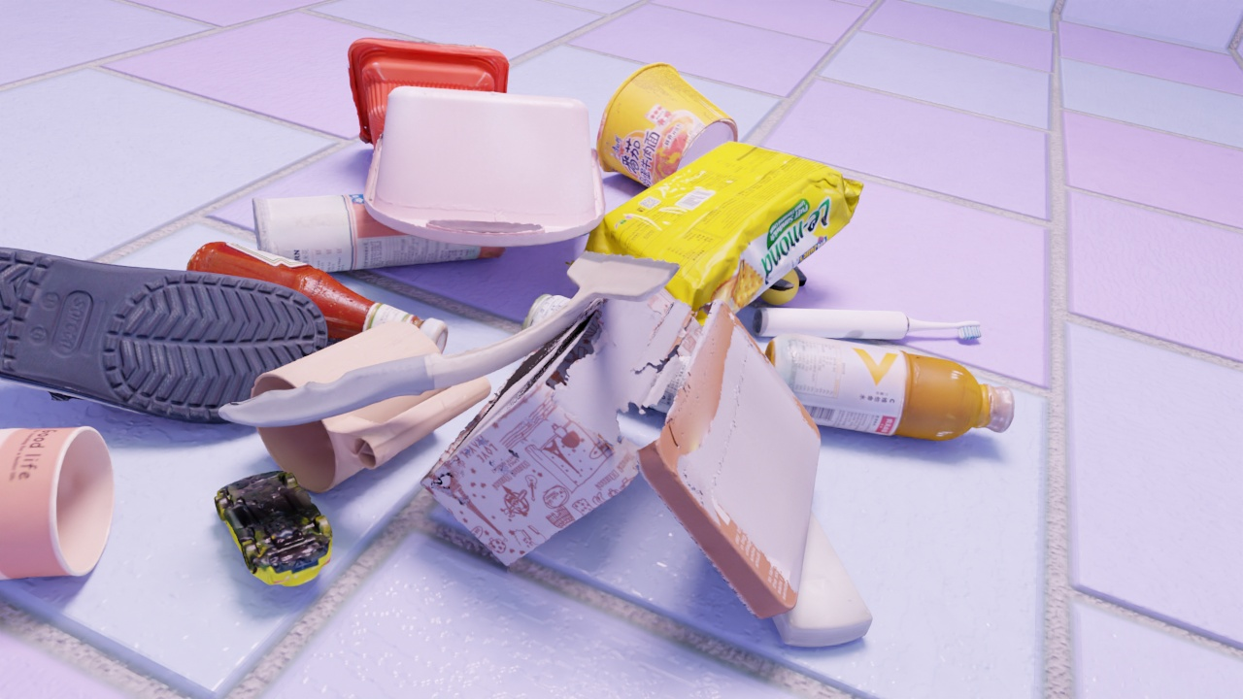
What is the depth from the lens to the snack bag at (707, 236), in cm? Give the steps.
Opposite edges: (586, 249), (862, 184)
Physical size across the line of sight ≈ 25.8 cm
Apparent size = √((862 − 586)² + (249 − 184)²) = 284 px
Focal length ≈ 890 px
Depth = focal length × physical size ÷ apparent size = 890 × 25.8 ÷ 284 = 80.9 cm
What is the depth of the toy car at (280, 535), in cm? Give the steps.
Opposite edges: (248, 476), (307, 582)
Physical size across the line of sight ≈ 7.2 cm
Apparent size = √((307 − 248)² + (582 − 476)²) = 121 px
Depth = focal length × physical size ÷ apparent size = 890 × 7.2 ÷ 121 = 53.0 cm
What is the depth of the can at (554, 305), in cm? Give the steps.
Opposite edges: (531, 306), (688, 369)
Physical size across the line of sight ≈ 13.3 cm
Apparent size = √((688 − 531)² + (369 − 306)²) = 169 px
Depth = focal length × physical size ÷ apparent size = 890 × 13.3 ÷ 169 = 70.0 cm
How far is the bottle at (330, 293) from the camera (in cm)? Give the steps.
Opposite edges: (199, 247), (440, 349)
Physical size across the line of sight ≈ 20.7 cm
Apparent size = √((440 − 199)² + (349 − 247)²) = 262 px
Depth = focal length × physical size ÷ apparent size = 890 × 20.7 ÷ 262 = 70.3 cm
